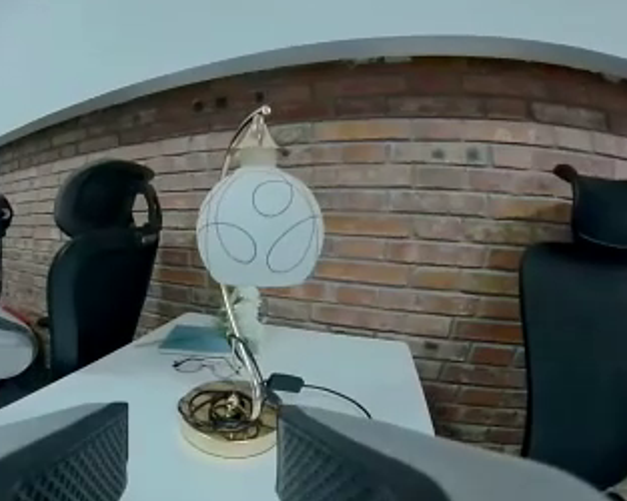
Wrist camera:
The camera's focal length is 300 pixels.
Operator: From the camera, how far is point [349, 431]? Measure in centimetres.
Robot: ~8.8 cm.
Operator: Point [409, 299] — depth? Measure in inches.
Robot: ~30.3 in.
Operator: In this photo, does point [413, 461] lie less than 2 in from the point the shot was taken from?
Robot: No.
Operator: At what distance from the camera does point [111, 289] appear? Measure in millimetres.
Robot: ~509 mm.
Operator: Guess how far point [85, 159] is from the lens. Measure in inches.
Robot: ~35.3 in.
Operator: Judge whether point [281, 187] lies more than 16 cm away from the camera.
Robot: Yes.
